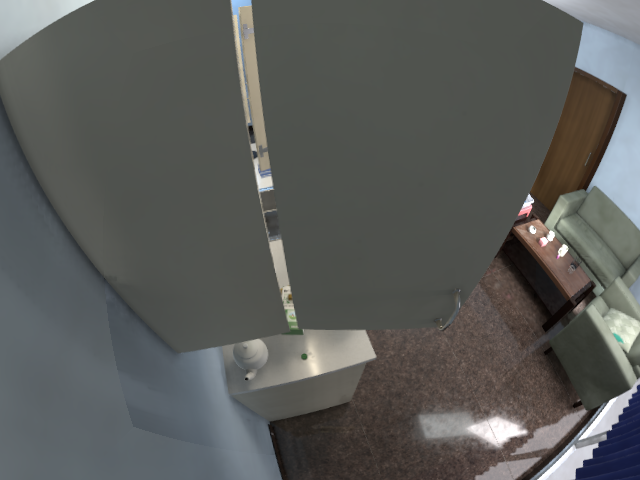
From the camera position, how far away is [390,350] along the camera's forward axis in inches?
76.98

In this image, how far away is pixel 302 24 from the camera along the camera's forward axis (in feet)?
0.715

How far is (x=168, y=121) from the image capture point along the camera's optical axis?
26.0 cm

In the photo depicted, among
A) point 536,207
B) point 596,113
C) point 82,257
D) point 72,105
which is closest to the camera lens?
point 72,105

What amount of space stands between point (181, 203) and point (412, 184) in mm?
314

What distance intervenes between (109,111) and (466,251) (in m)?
0.571

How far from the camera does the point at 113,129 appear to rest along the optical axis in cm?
23.9

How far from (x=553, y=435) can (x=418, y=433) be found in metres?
1.235

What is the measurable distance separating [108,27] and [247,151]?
0.229 m

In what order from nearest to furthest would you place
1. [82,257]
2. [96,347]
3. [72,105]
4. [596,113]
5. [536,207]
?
[72,105] → [96,347] → [82,257] → [596,113] → [536,207]

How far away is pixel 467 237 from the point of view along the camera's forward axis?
0.422m

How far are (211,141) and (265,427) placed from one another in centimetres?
169.1

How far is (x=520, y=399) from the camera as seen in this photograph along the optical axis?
1.521 metres

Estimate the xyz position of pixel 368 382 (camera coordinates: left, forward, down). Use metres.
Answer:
(-0.349, 1.787, 1.025)

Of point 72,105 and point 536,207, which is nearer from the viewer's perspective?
point 72,105

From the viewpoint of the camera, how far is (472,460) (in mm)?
1275

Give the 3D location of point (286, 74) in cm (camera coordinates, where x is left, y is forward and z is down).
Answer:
(3.6, 25.8, -17.7)

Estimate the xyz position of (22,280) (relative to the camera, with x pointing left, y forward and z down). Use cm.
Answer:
(35.0, 18.6, 4.8)

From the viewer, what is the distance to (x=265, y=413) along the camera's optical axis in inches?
53.20

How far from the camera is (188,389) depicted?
604 millimetres

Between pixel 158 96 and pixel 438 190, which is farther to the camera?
pixel 438 190

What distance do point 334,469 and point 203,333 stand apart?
60.11 inches

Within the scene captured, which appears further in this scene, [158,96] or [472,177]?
[472,177]
